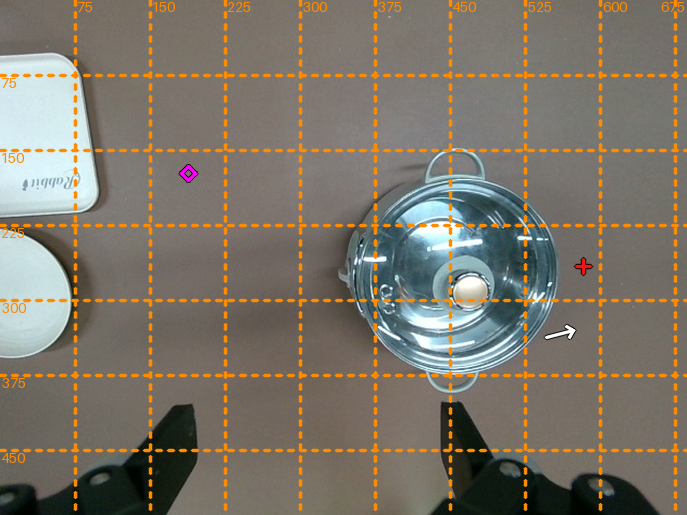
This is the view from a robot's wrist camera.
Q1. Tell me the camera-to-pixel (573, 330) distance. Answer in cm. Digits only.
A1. 64.5

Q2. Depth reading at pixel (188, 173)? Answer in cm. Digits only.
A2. 60.6

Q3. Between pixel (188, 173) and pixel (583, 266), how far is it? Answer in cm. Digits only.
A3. 60.8

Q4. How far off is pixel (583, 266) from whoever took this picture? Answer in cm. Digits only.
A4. 62.8

